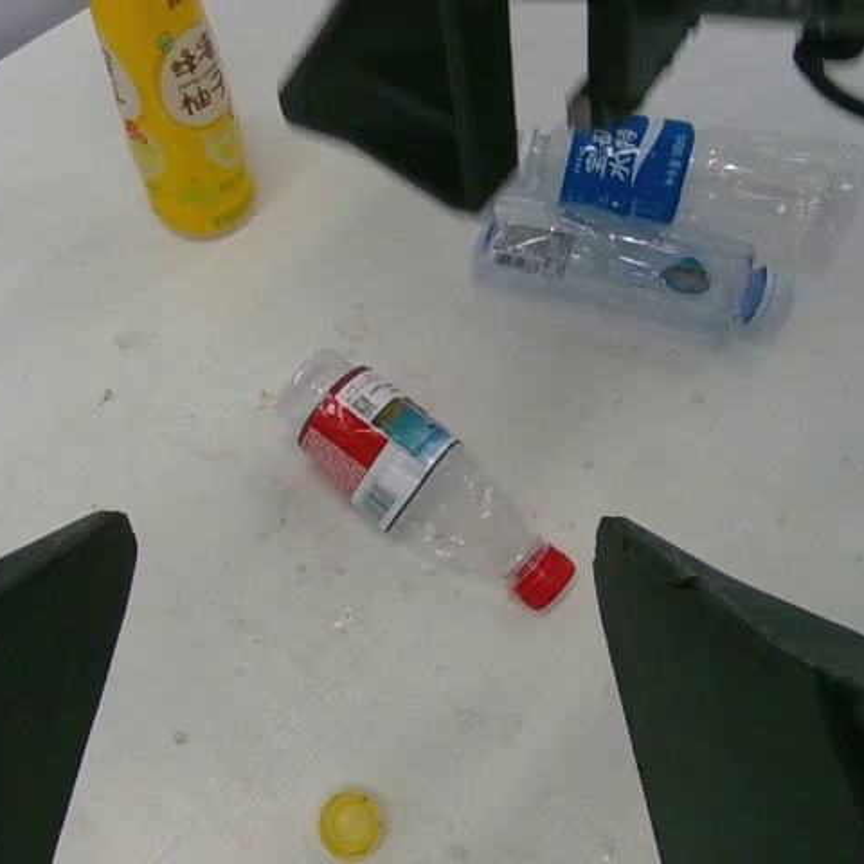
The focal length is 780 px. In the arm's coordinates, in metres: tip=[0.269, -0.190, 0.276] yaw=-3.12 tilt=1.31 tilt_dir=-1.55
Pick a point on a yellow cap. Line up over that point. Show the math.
Yellow cap: pixel (351, 814)
Spot straight below the gripper: (379, 692)
Offset right in the picture: about -0.011 m
Offset up in the picture: about -0.056 m
Picture right, in the arm's axes = (cos(yaw), sin(yaw)) = (cos(-3.12), sin(-3.12)) = (-1.000, -0.022)
Picture up, in the arm's axes = (-sin(yaw), cos(yaw)) = (0.022, -1.000)
Move = offset right * picture right + offset up * picture up = -0.011 * (-1.000, -0.022) + (-0.056) * (0.022, -1.000) = (0.010, 0.056) m
Target = tip + move = (0.269, -0.190) + (0.010, 0.056) = (0.279, -0.134) m
Length of the move = sqrt(0.010^2 + 0.056^2) = 0.057 m
Lined up already (within 0.02 m)? 0.057 >= 0.02, so no
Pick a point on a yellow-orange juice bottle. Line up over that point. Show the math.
Yellow-orange juice bottle: pixel (182, 112)
Spot straight below the gripper: (379, 692)
Offset right in the picture: about -0.106 m
Offset up in the picture: about 0.282 m
Picture right, in the arm's axes = (cos(yaw), sin(yaw)) = (cos(-3.12), sin(-3.12)) = (-1.000, -0.022)
Picture up, in the arm's axes = (-sin(yaw), cos(yaw)) = (0.022, -1.000)
Move = offset right * picture right + offset up * picture up = -0.106 * (-1.000, -0.022) + 0.282 * (0.022, -1.000) = (0.112, -0.280) m
Target = tip + move = (0.269, -0.190) + (0.112, -0.280) = (0.381, -0.470) m
Length of the move = sqrt(0.112^2 + (-0.280)^2) = 0.302 m
Lined up already (within 0.02 m)? 0.302 >= 0.02, so no
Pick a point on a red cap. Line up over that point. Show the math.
Red cap: pixel (548, 571)
Spot straight below the gripper: (379, 692)
Offset right in the picture: about 0.084 m
Offset up in the picture: about 0.056 m
Picture right, in the arm's axes = (cos(yaw), sin(yaw)) = (cos(-3.12), sin(-3.12)) = (-1.000, -0.022)
Picture up, in the arm's axes = (-sin(yaw), cos(yaw)) = (0.022, -1.000)
Move = offset right * picture right + offset up * picture up = 0.084 * (-1.000, -0.022) + 0.056 * (0.022, -1.000) = (-0.083, -0.058) m
Target = tip + move = (0.269, -0.190) + (-0.083, -0.058) = (0.186, -0.248) m
Length of the move = sqrt((-0.083)^2 + (-0.058)^2) = 0.101 m
Lined up already (within 0.02 m)? 0.101 >= 0.02, so no
